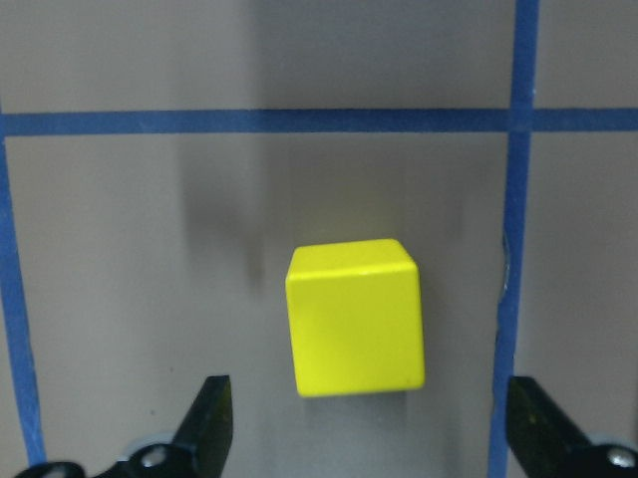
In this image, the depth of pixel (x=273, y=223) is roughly 22 cm.
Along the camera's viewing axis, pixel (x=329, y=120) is 21 cm out.
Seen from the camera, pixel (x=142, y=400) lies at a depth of 24 cm.
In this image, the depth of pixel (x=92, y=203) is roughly 22 cm.
